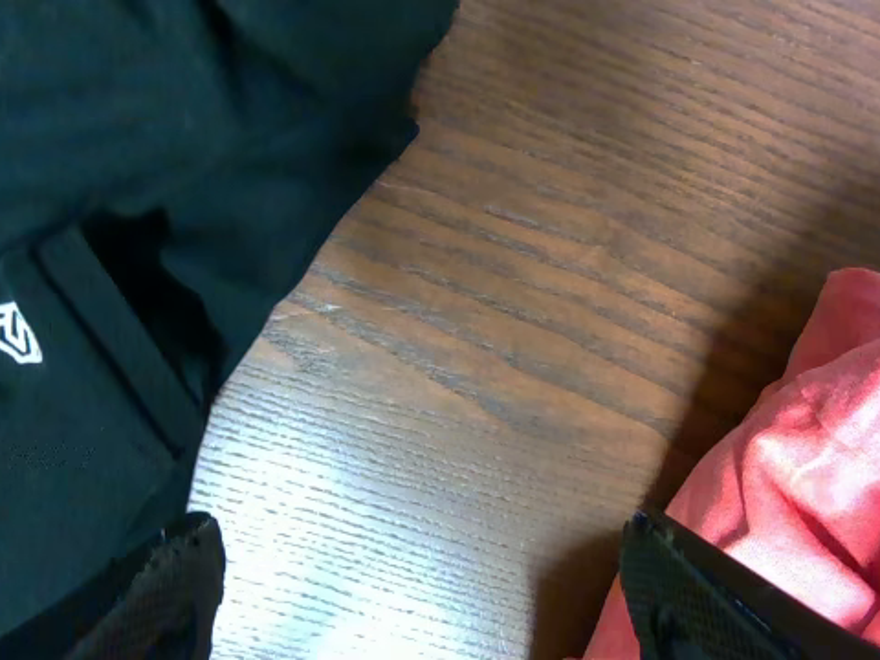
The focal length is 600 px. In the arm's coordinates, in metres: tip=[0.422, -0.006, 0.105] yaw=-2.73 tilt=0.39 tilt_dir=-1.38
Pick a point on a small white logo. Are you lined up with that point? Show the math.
Small white logo: at (10, 332)
Going straight down, the gripper lands at: (394, 400)
Offset right in the picture ~ -0.108 m
Offset up in the picture ~ 0.027 m
Picture right, in the arm's axes = (cos(yaw), sin(yaw)) = (cos(-2.73), sin(-2.73)) = (-0.916, -0.400)
Picture up, in the arm's axes = (-sin(yaw), cos(yaw)) = (0.400, -0.916)
Move = offset right * picture right + offset up * picture up = -0.108 * (-0.916, -0.400) + 0.027 * (0.400, -0.916) = (0.110, 0.018) m
Goal = tip + move = (0.422, -0.006) + (0.110, 0.018) = (0.532, 0.012) m
Distance to move = sqrt(0.110**2 + 0.018**2) = 0.111 m
Lined up (within 0.02 m)? 0.111 >= 0.02, so no
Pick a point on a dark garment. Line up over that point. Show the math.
Dark garment: at (109, 156)
Going straight down, the gripper lands at: (394, 400)
Offset right in the picture ~ -0.092 m
Offset up in the picture ~ 0.080 m
Picture right, in the arm's axes = (cos(yaw), sin(yaw)) = (cos(-2.73), sin(-2.73)) = (-0.916, -0.400)
Picture up, in the arm's axes = (-sin(yaw), cos(yaw)) = (0.400, -0.916)
Move = offset right * picture right + offset up * picture up = -0.092 * (-0.916, -0.400) + 0.080 * (0.400, -0.916) = (0.116, -0.036) m
Goal = tip + move = (0.422, -0.006) + (0.116, -0.036) = (0.538, -0.042) m
Distance to move = sqrt(0.116**2 + (-0.036)**2) = 0.121 m
Lined up before the move (within 0.02 m)? 0.121 >= 0.02, so no
